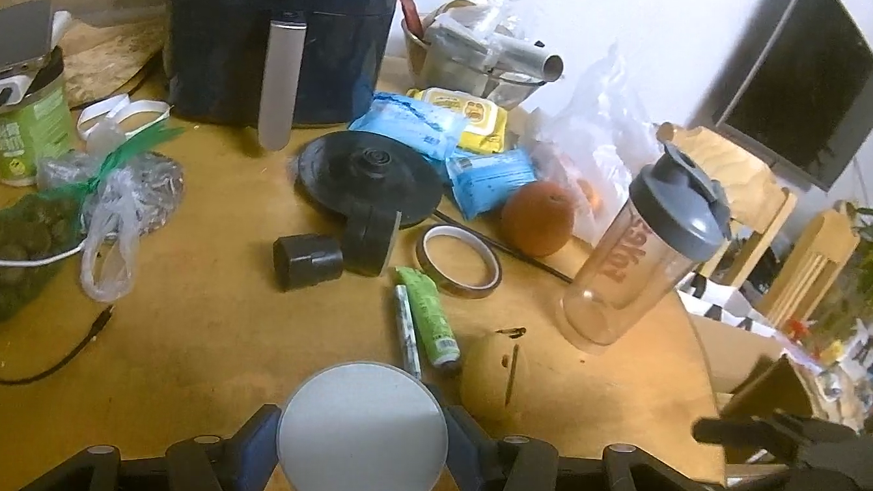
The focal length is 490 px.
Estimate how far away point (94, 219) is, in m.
0.258
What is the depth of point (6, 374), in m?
0.213
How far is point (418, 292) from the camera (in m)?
0.297
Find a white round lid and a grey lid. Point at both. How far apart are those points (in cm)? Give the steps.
White round lid: at (361, 440), depth ≈ 12.7 cm
Grey lid: at (679, 202), depth ≈ 21.6 cm
Gap across the image ≈ 19.0 cm
Depth gap = 21.6 - 12.7 = 8.9 cm
Straight-line distance = sqrt(gap across the image^2 + depth gap^2) = sqrt(19.0^2 + 8.9^2) = 21.0 cm
